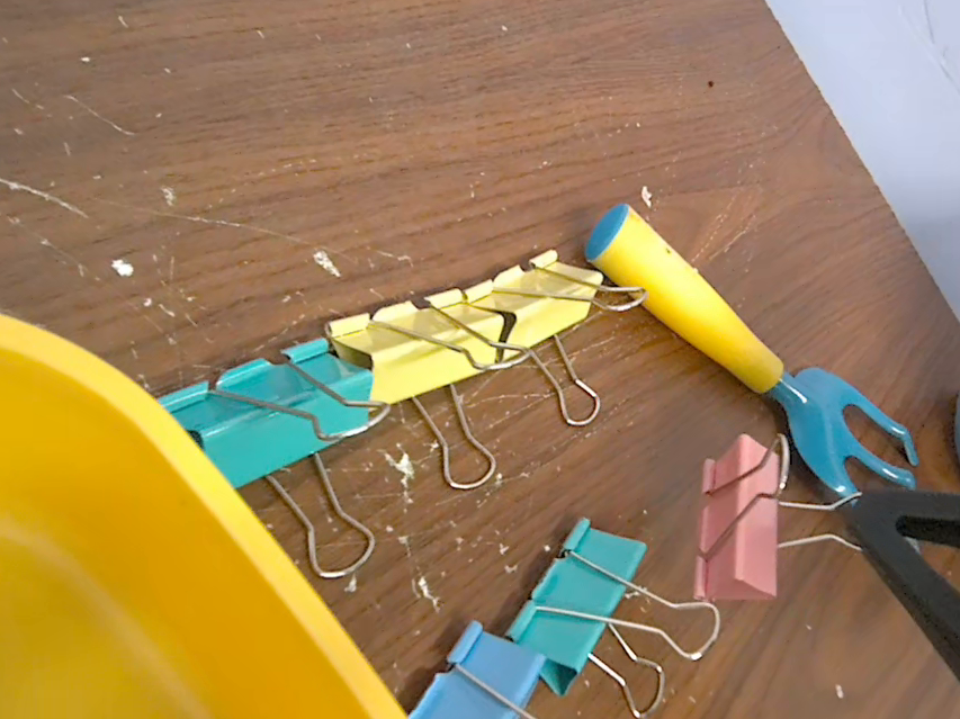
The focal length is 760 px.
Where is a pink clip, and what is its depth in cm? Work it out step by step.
Pixel: (742, 479)
Edges: (735, 599), (743, 436)
Apparent size = sqrt((743 - 735)^2 + (599 - 436)^2) = 163 px
Real size ≈ 5.6 cm
Depth = focal length * real size / apparent size = 760 * 5.6 / 163 = 26.1 cm
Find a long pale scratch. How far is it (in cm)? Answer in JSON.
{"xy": [51, 198], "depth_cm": 20.2}
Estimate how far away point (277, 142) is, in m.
0.248
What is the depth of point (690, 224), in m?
0.363
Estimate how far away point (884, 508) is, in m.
0.244
